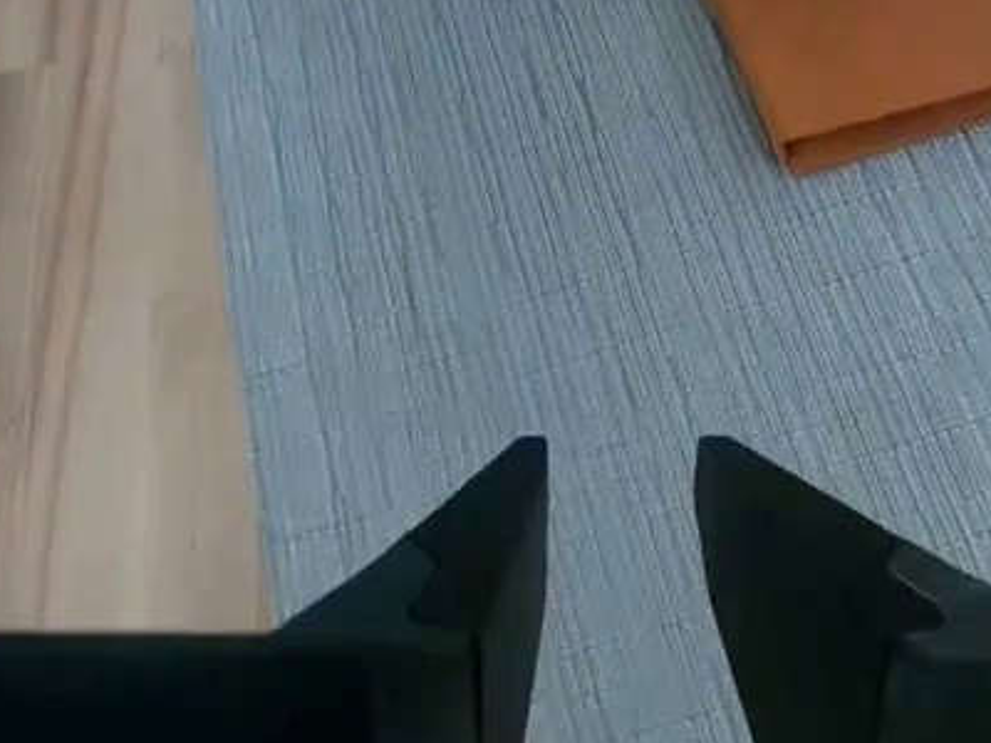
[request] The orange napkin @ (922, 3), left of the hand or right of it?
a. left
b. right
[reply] b
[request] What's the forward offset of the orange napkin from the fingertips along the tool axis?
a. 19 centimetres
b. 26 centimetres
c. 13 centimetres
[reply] a
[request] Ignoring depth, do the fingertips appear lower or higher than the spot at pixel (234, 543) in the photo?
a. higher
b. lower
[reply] a
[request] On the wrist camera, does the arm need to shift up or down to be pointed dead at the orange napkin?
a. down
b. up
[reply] b
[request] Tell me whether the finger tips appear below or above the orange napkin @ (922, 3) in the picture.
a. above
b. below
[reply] b
